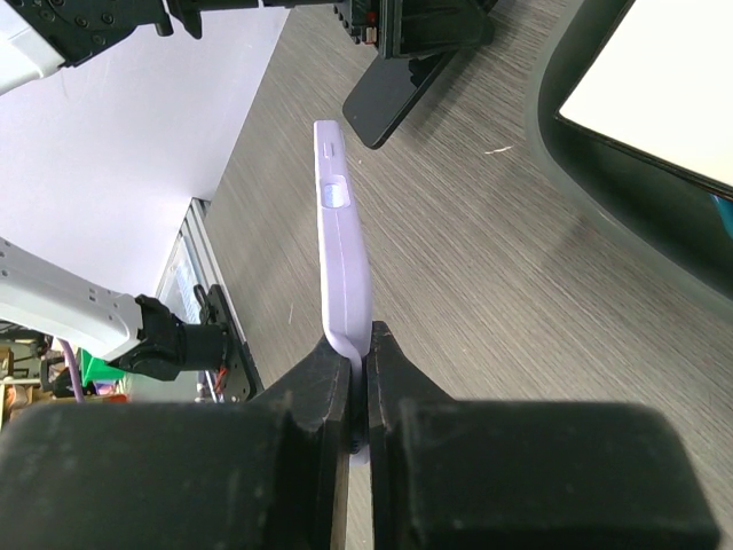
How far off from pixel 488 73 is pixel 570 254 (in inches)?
6.08

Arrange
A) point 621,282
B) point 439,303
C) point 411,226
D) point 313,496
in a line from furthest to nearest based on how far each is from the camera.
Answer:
point 411,226 > point 439,303 > point 621,282 > point 313,496

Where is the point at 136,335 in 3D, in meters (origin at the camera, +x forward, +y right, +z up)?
(0.499, -0.259, -0.068)

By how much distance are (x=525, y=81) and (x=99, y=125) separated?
0.613 metres

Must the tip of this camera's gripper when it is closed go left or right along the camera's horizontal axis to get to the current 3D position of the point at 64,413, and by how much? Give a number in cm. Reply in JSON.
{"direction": "left", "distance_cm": 2.0}

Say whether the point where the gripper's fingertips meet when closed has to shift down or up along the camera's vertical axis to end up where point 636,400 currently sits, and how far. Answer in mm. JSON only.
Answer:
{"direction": "down", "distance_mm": 50}

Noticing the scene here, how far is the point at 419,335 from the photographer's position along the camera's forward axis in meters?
0.360

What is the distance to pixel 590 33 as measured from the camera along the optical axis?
0.222 meters

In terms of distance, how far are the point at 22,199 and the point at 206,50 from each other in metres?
0.359

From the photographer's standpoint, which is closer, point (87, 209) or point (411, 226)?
point (411, 226)

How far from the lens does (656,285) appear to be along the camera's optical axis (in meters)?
0.237

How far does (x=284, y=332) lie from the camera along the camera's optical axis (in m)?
0.516

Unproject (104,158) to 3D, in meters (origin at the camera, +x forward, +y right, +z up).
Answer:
(0.685, -0.406, 0.178)

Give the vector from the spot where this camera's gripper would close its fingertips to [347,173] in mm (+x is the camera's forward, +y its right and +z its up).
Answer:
(7, -4, 53)

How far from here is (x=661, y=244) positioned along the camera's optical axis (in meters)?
0.186

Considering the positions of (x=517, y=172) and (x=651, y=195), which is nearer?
(x=651, y=195)

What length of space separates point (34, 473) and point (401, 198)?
1.229ft

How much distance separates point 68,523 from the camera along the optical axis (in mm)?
29

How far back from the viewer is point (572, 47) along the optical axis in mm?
225

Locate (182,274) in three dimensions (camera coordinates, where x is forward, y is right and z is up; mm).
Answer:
(792, -329, 0)

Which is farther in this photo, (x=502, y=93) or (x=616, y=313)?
(x=502, y=93)

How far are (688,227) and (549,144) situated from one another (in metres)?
0.074

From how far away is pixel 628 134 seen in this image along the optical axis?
0.195 m

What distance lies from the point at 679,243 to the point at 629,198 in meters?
0.034

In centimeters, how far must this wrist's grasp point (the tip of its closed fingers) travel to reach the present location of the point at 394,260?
24.5

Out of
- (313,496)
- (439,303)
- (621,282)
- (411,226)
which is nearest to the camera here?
(313,496)

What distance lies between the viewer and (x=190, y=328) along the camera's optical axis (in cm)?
58.1
